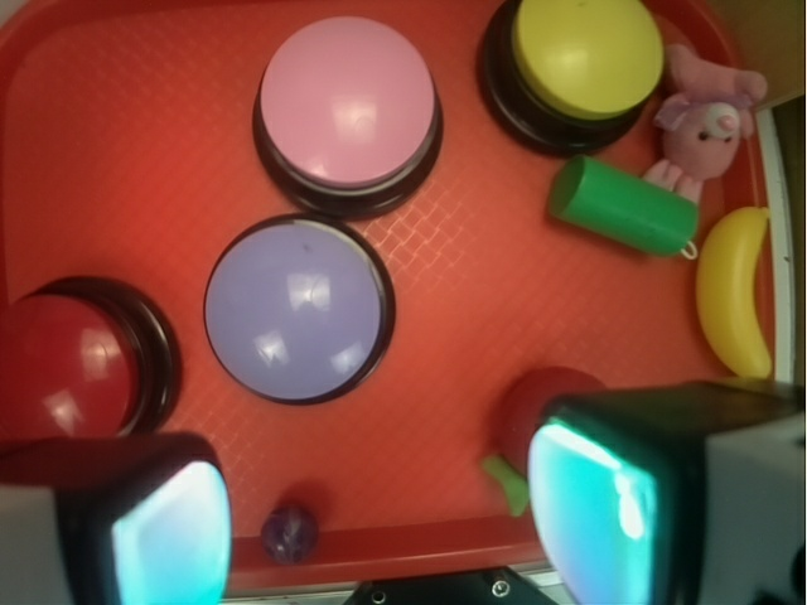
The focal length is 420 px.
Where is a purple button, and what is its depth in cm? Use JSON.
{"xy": [300, 299], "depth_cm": 16.3}
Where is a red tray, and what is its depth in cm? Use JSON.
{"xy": [133, 175], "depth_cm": 19.2}
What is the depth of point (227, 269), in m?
0.165
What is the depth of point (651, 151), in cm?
20.6
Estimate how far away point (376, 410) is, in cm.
20.4
